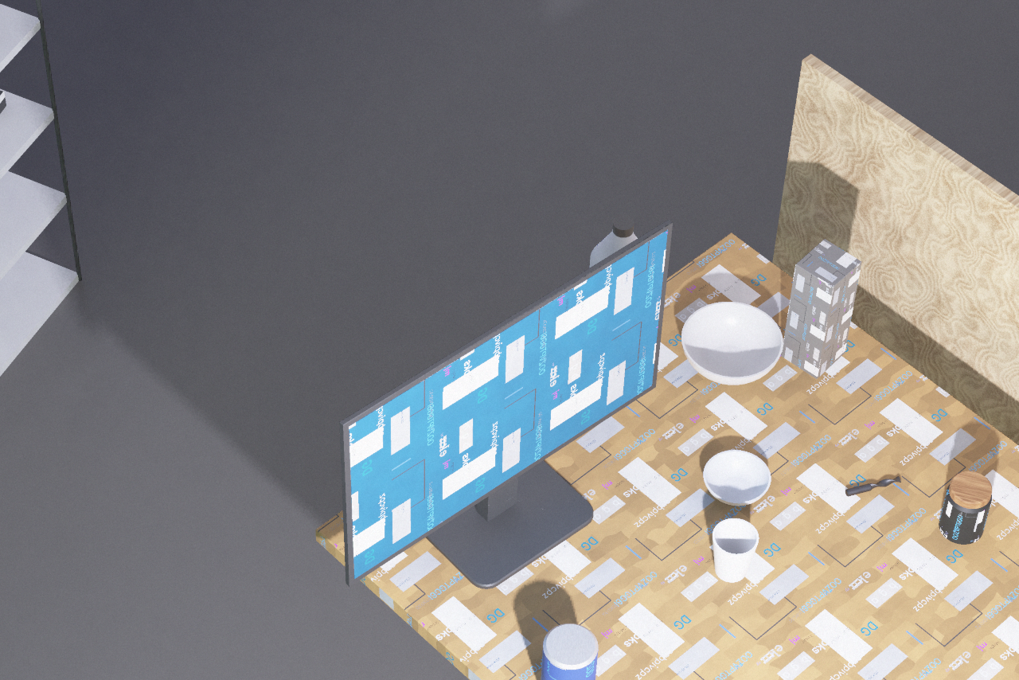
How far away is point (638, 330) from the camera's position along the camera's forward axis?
3661mm

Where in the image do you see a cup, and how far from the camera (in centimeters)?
[733, 549], 369.8 centimeters

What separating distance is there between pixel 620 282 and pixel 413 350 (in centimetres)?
139.7

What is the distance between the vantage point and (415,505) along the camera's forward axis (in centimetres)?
354.0

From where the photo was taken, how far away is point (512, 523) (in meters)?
3.73

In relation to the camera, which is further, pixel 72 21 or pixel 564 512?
pixel 72 21

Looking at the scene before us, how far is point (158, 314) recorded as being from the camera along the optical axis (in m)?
4.94

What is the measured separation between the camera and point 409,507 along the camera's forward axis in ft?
11.59

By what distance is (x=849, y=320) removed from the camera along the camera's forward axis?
3.91 m

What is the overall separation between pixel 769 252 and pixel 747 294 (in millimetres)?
1052

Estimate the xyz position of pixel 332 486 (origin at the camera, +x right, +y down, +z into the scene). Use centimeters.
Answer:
(-31.9, 26.4, 468.0)

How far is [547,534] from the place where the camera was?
371.9 centimetres

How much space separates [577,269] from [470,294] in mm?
219

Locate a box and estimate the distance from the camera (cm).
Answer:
(821, 308), 382.6 cm

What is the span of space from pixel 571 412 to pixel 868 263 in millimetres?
703

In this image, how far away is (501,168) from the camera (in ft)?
17.12

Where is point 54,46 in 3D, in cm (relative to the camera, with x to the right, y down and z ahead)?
(-94.8, -61.1, 542.0)

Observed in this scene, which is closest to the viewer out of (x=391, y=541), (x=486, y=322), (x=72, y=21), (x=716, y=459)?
(x=391, y=541)

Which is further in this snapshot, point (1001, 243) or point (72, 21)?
point (72, 21)
